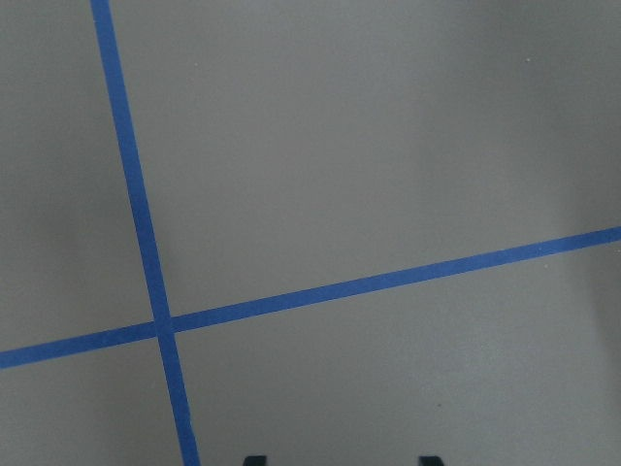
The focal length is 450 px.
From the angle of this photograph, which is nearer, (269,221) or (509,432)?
(269,221)

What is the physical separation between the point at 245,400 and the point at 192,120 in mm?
179

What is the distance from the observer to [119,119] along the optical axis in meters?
0.269

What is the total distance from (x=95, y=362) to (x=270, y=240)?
0.128m

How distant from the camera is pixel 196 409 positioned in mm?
283

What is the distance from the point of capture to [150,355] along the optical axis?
10.89 inches

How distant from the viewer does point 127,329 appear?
0.896ft

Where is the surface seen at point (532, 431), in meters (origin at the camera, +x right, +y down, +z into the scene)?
(0.158, 0.141, 0.321)

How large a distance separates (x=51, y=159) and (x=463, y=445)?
32.4 centimetres

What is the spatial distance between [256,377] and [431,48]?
0.243 m

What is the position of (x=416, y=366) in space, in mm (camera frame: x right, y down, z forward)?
(72, 89, 305)

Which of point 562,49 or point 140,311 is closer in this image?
point 140,311

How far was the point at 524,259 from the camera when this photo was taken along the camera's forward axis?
31.3 centimetres

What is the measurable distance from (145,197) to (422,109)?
186 millimetres

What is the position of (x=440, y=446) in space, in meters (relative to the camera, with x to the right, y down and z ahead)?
(0.089, 0.146, 0.310)

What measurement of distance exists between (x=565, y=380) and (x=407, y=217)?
168mm

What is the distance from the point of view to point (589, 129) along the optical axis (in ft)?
1.039

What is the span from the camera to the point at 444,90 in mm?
299

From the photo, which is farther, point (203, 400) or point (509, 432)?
point (509, 432)

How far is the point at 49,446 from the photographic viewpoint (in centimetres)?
26.9

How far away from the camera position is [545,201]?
31.4 cm
